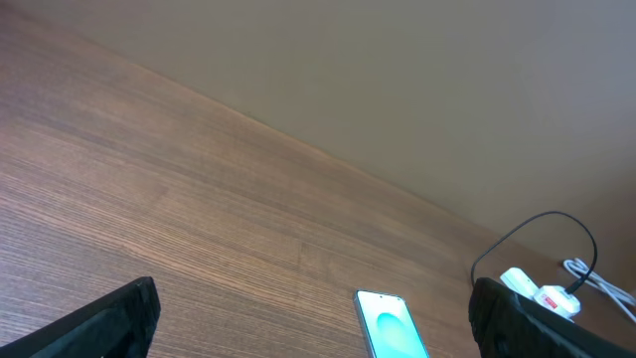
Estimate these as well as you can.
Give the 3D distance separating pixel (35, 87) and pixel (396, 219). Just about 53 cm.
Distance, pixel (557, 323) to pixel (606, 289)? 100 cm or so.
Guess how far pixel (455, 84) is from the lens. The camera is 58 cm from pixel (455, 84).
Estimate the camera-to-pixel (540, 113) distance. That's 61 cm.
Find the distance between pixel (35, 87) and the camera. It's 38 cm away.
